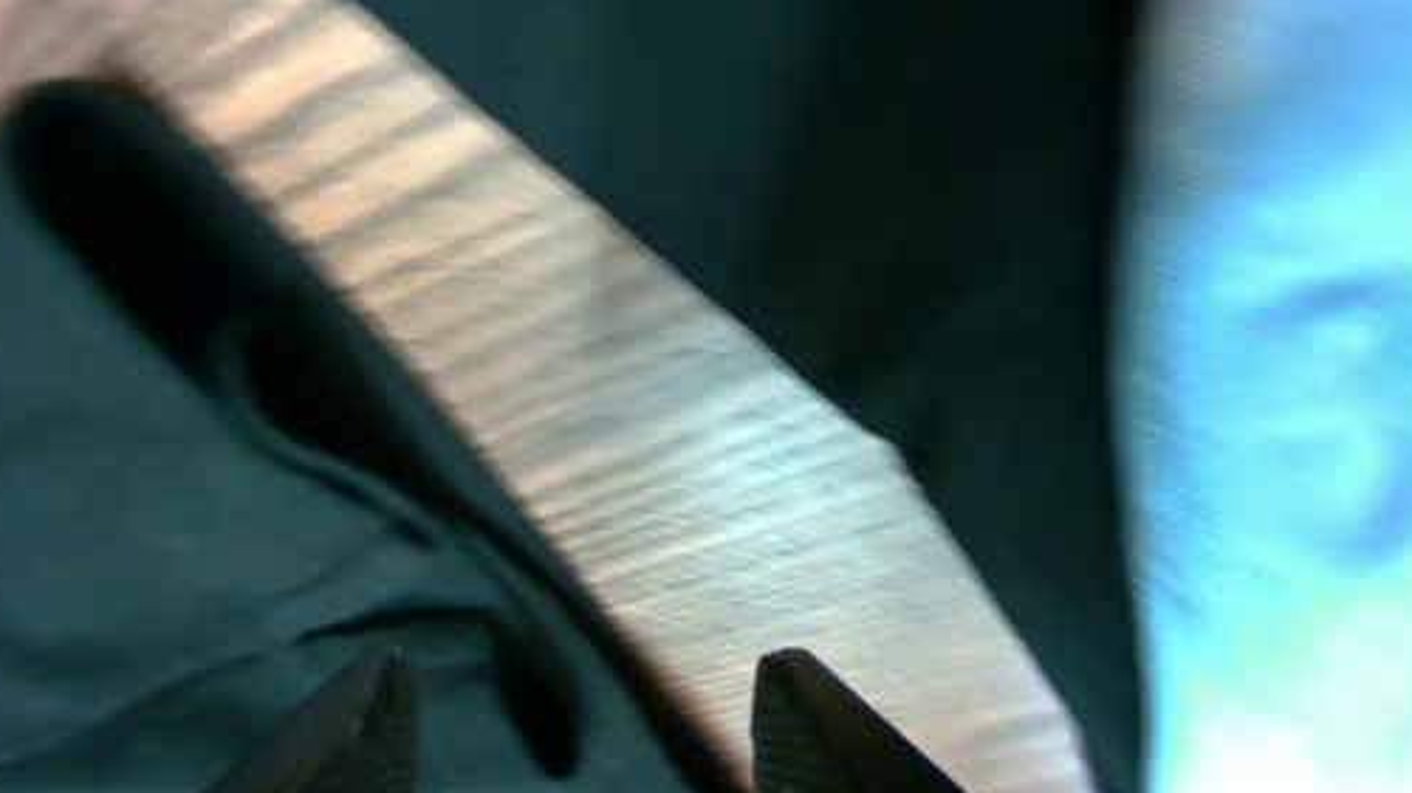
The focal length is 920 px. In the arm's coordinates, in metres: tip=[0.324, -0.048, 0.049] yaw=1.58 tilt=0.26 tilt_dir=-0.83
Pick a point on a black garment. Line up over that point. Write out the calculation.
Black garment: pixel (103, 492)
Spot straight below the gripper: (654, 380)
Offset right in the picture: about -0.108 m
Offset up in the picture: about -0.041 m
Picture right, in the arm's axes = (cos(yaw), sin(yaw)) = (cos(1.58), sin(1.58)) = (-0.009, 1.000)
Picture up, in the arm's axes = (-sin(yaw), cos(yaw)) = (-1.000, -0.009)
Move = offset right * picture right + offset up * picture up = -0.108 * (-0.009, 1.000) + (-0.041) * (-1.000, -0.009) = (0.042, -0.108) m
Target = tip + move = (0.324, -0.048) + (0.042, -0.108) = (0.366, -0.156) m
Distance to move = sqrt(0.042^2 + (-0.108)^2) = 0.116 m
Already lined up (within 0.02 m)? 0.116 >= 0.02, so no
